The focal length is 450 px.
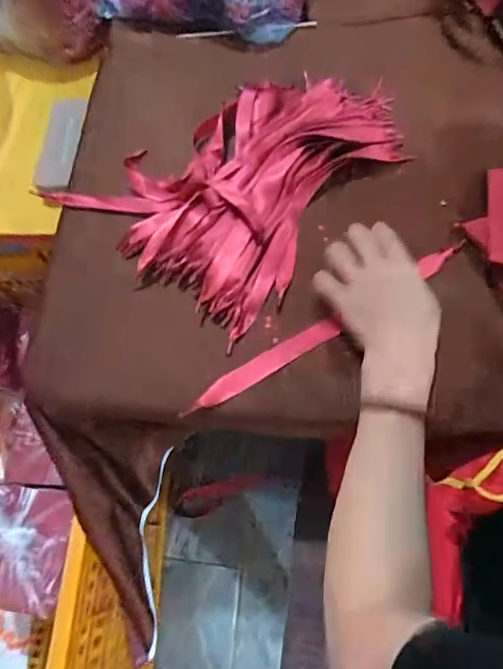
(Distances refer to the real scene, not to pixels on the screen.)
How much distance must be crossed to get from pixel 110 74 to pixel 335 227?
1.541 ft

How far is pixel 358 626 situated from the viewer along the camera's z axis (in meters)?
0.286

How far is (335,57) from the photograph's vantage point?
2.329 feet

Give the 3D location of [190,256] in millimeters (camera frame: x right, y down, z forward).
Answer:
(-59, -77, 433)

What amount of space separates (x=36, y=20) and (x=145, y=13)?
0.161 metres

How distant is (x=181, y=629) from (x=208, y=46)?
0.932m

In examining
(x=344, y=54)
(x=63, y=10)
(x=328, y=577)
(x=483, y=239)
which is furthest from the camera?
(x=344, y=54)

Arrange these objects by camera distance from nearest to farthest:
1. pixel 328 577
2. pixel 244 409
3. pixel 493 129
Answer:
pixel 328 577, pixel 244 409, pixel 493 129

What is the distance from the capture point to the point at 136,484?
1.857 feet

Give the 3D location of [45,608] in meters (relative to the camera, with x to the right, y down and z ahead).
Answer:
(-0.252, 0.332, 0.576)

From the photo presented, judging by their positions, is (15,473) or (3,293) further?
(3,293)

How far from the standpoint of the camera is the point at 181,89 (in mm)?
701

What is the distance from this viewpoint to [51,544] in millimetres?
602

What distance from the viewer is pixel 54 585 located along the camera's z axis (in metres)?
0.583

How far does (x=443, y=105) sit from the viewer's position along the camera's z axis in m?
0.871

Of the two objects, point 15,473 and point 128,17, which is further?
point 15,473

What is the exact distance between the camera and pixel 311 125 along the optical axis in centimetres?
48.5

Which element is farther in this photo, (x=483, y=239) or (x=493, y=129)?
(x=493, y=129)

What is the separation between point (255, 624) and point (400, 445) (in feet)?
2.033

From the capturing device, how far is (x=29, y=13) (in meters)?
0.615

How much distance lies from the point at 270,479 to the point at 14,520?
0.459 meters

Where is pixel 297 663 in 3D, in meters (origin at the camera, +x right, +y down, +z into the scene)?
(0.051, 0.371, 0.547)

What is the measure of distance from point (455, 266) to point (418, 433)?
196 millimetres
